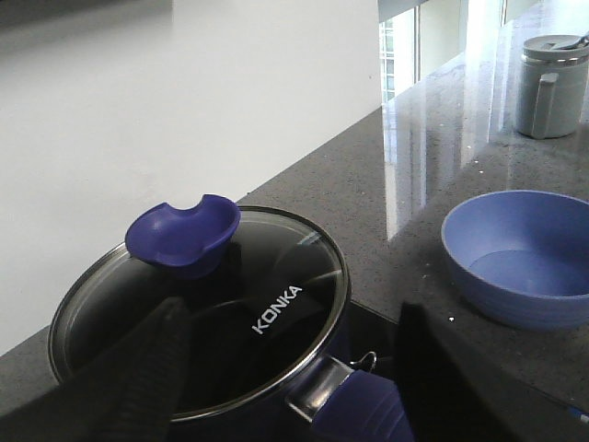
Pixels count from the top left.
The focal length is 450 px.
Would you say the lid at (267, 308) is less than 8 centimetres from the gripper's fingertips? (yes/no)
no
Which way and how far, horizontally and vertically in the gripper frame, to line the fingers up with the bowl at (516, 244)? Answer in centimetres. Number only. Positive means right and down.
[+22.2, +12.4]
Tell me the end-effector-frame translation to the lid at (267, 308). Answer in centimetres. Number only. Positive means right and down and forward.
[-1.2, +6.1, +10.2]
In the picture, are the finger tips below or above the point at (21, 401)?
above
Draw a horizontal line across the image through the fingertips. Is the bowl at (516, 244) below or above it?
above
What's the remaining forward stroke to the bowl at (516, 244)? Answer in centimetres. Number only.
30.6
